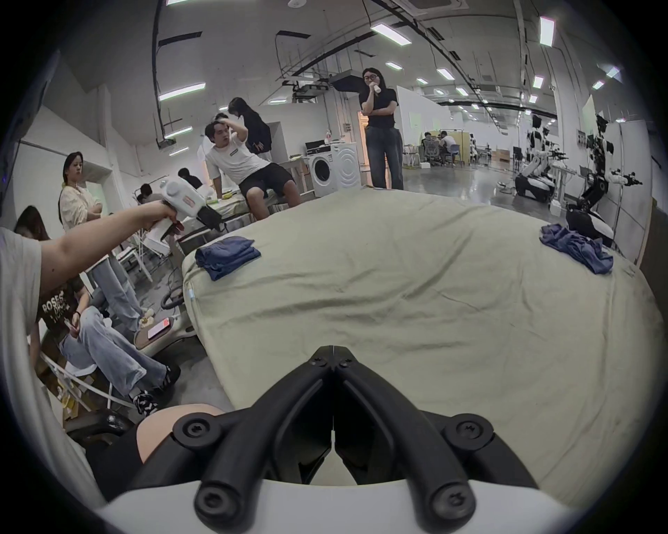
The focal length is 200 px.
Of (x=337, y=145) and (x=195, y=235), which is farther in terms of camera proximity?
(x=337, y=145)

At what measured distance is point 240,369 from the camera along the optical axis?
267 millimetres

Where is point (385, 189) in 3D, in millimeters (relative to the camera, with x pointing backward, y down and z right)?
(-1160, -490, 323)

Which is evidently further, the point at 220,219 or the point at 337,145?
the point at 337,145

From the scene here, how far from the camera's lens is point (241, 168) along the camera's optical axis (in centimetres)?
153.7

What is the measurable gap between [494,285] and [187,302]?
78.1 cm

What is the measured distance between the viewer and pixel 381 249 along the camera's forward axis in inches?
20.42

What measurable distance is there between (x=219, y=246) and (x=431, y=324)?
63.6 centimetres

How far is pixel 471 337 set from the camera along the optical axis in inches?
9.78

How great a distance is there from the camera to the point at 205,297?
0.46 meters

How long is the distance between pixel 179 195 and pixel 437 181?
14.169 ft

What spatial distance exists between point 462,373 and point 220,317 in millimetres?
458

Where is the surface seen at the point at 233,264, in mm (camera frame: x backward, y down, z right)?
(-551, -8, -305)

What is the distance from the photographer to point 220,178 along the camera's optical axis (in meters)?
1.64

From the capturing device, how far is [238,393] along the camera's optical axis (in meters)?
0.23

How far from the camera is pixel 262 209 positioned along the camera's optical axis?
1495 mm

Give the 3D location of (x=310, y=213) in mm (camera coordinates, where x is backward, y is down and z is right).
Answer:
(-923, -257, -114)

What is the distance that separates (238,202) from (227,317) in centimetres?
138.9

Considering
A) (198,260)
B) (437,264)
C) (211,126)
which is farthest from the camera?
(211,126)

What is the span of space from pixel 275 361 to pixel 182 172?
4201 millimetres

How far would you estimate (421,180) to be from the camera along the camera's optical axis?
3.74m

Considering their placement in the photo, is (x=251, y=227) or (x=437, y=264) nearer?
(x=437, y=264)

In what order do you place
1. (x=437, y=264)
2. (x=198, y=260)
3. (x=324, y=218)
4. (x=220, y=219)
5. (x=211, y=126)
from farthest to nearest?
(x=211, y=126) > (x=324, y=218) > (x=198, y=260) > (x=220, y=219) > (x=437, y=264)
